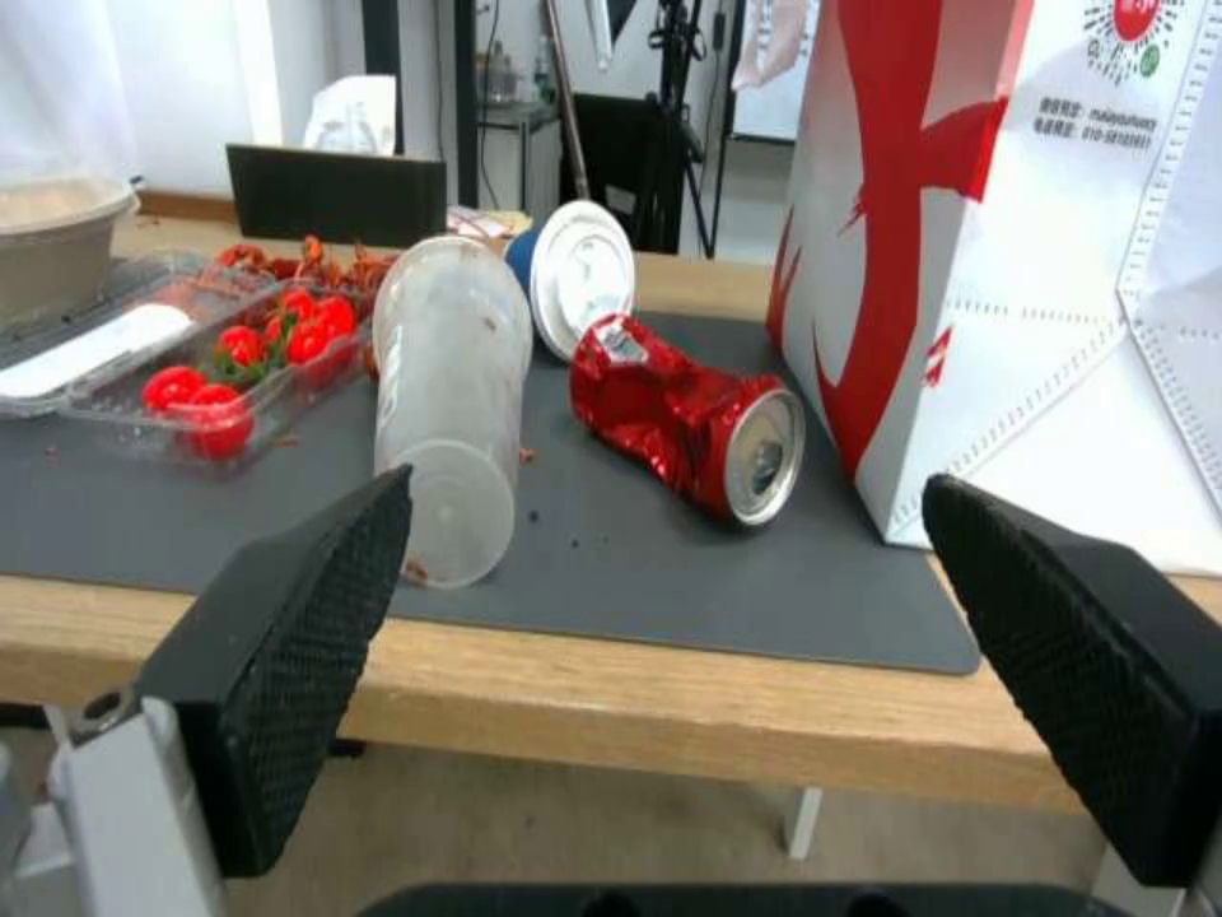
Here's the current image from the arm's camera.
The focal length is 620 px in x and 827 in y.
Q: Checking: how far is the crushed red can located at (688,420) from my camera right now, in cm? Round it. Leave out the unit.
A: 32
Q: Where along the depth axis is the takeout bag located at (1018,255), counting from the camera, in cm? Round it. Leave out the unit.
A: 27
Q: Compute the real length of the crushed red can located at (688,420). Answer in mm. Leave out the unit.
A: 141
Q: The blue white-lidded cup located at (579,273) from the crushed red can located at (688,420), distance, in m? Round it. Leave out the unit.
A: 0.19
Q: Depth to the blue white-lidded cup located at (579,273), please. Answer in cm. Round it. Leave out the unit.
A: 47
